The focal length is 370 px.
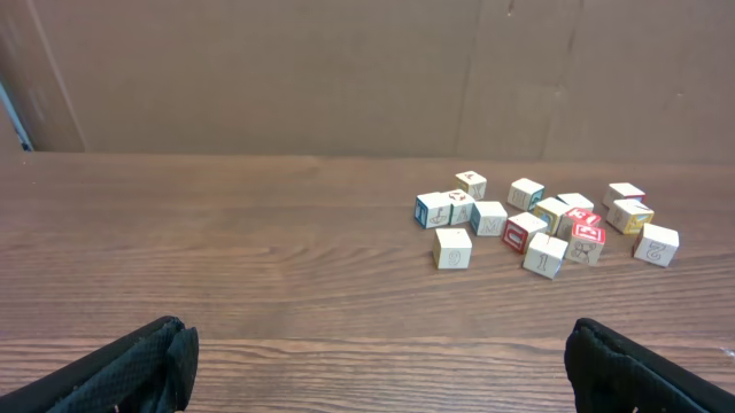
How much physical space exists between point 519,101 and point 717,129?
0.342m

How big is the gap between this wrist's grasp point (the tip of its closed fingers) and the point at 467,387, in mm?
206

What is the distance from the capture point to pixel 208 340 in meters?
0.293

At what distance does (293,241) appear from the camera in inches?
16.14

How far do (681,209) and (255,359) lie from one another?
551mm

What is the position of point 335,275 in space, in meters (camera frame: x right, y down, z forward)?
(-0.032, 0.066, 0.363)

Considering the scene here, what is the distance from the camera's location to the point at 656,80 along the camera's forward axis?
562 mm

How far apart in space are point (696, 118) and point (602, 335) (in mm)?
724

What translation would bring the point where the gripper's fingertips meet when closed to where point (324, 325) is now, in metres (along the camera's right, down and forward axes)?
(-0.036, 0.064, 0.214)

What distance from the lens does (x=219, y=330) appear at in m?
0.301

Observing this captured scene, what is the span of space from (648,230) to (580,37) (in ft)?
0.991

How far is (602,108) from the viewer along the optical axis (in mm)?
583

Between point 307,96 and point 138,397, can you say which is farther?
point 307,96

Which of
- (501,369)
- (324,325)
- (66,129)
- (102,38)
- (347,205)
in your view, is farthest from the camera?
(66,129)

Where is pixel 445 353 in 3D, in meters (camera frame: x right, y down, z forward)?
(0.059, 0.113, 0.287)

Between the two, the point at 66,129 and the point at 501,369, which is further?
the point at 66,129

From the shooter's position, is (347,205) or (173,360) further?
(347,205)

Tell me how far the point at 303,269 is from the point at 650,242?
353mm

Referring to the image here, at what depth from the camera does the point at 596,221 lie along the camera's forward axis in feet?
1.302

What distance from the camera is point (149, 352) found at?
82 millimetres

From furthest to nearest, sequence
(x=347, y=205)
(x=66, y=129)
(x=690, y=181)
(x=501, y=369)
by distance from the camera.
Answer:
(x=66, y=129) → (x=690, y=181) → (x=347, y=205) → (x=501, y=369)

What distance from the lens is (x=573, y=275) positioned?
369mm

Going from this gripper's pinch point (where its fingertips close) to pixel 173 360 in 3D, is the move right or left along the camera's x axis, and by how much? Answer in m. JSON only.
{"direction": "left", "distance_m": 0.047}

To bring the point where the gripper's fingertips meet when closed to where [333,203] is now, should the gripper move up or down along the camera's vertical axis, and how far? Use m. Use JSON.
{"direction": "up", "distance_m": 0.039}

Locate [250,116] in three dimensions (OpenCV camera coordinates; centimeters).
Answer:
(-18.5, -14.3, 58.6)

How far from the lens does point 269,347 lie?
28.9cm

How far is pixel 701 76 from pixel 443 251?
53.4 cm
